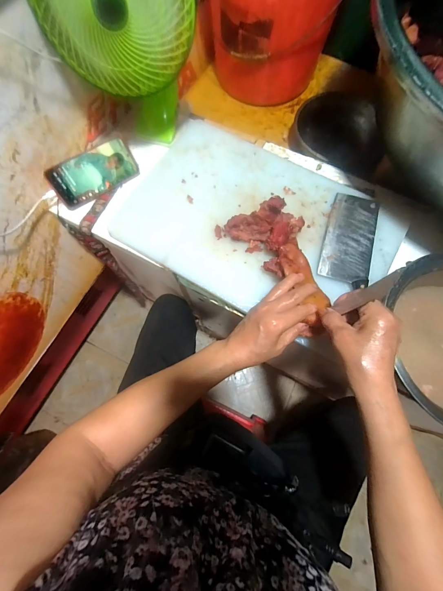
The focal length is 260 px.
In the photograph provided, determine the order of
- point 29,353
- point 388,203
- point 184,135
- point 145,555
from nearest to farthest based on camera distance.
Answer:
point 145,555 < point 388,203 < point 184,135 < point 29,353

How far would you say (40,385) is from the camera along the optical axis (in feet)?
2.998

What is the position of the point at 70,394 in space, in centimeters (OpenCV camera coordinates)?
(-61.4, 40.1, 104.9)

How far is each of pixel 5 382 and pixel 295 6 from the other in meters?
1.055

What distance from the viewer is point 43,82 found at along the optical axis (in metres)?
0.431

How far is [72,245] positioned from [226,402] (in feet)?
2.574

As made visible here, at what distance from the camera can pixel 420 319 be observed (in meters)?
0.423

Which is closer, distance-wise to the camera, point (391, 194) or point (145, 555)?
point (145, 555)

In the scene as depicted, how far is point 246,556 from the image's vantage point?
20.1 cm

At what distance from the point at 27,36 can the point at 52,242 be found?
348 mm

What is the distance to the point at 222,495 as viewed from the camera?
0.260 meters

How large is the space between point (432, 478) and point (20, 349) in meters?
1.471

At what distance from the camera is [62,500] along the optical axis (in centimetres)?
21.7

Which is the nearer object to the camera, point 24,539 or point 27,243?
point 24,539

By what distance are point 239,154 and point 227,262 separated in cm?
24.5

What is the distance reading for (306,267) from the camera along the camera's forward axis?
0.415m

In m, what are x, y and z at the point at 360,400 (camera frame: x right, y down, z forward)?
(0.152, 0.115, 0.282)

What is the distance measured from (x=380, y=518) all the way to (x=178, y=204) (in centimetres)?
53.6

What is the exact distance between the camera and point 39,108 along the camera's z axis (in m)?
0.444

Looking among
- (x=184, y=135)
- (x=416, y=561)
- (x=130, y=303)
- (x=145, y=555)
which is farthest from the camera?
(x=130, y=303)

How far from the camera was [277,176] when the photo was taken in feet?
1.711

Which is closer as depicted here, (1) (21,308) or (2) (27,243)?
(2) (27,243)

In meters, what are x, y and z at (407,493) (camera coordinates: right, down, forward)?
(0.190, 0.202, 0.262)
